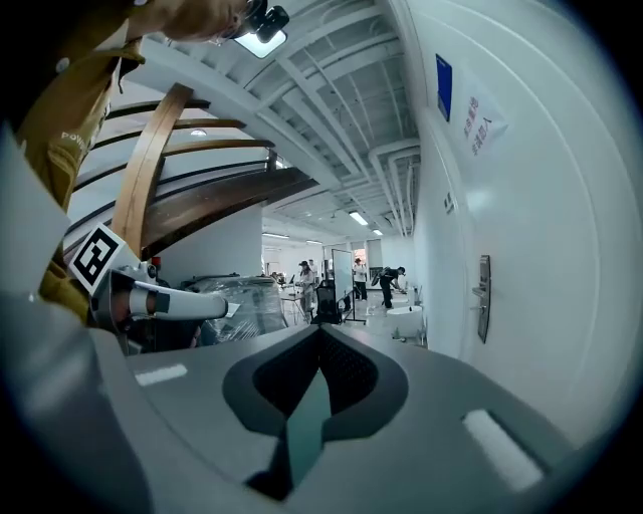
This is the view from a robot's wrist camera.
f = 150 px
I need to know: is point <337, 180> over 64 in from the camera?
Yes.
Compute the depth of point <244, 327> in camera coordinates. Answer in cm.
90.3 cm.
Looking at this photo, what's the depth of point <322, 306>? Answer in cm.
287.9 cm.
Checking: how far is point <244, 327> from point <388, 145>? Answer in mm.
2015 mm.
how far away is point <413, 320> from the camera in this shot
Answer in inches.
91.0 in.
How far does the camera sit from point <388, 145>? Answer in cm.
126.5 cm.
